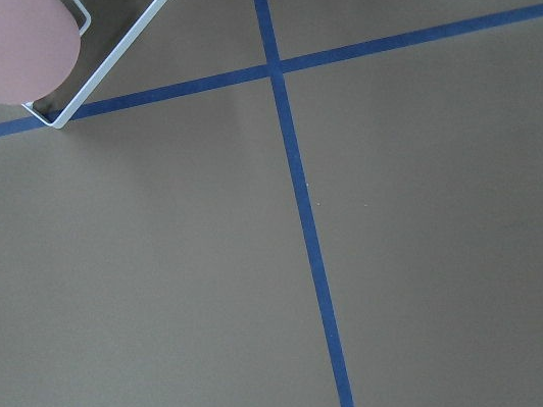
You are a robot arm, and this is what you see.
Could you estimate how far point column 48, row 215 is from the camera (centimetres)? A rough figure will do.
36
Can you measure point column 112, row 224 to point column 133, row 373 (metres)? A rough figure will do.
0.12
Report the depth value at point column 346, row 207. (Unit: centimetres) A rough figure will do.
36
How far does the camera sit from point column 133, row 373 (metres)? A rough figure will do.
0.36
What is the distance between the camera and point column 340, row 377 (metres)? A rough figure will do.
0.36
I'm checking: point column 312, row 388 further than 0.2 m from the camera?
yep
